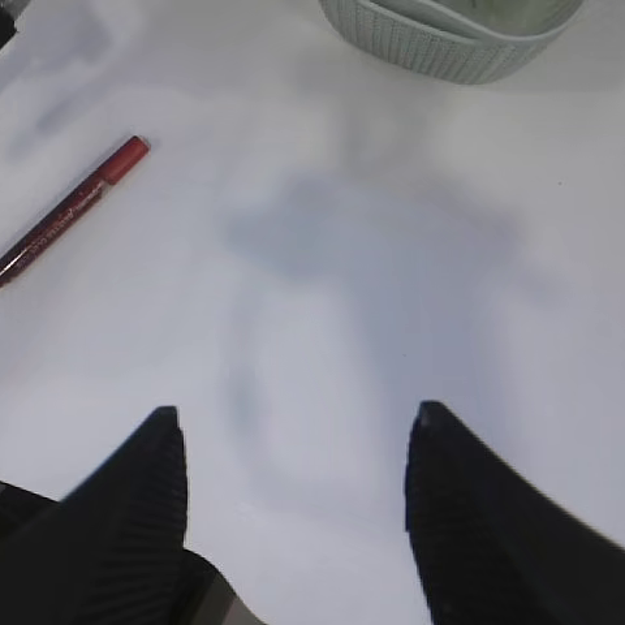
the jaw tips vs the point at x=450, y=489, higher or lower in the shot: Higher.
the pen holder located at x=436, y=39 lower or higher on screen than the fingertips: Higher.
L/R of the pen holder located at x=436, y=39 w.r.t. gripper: Right.
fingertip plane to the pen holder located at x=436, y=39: 0.255 meters.
